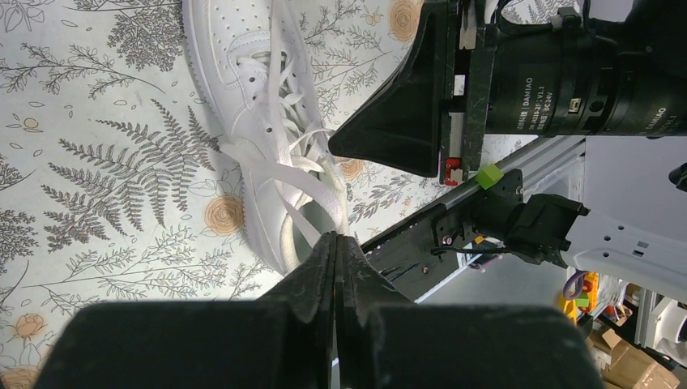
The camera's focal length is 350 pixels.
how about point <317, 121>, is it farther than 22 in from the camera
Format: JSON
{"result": false}
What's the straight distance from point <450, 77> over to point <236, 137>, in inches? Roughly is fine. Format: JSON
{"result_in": 7}
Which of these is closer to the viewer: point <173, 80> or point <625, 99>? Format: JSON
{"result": "point <625, 99>"}
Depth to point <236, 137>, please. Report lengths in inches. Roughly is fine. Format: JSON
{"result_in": 11}
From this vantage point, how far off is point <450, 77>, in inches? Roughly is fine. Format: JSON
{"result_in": 7}
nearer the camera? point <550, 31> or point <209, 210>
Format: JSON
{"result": "point <550, 31>"}
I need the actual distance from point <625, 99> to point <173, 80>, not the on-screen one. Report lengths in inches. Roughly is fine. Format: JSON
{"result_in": 12}
